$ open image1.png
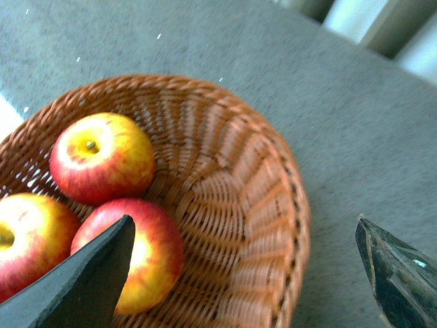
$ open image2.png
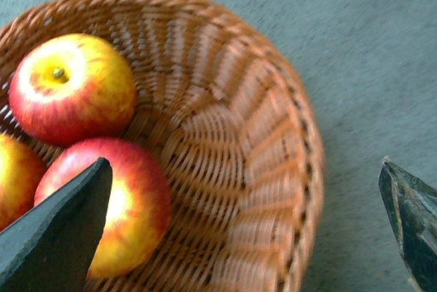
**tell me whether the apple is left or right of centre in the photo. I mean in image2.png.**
Left

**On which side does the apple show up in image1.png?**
Left

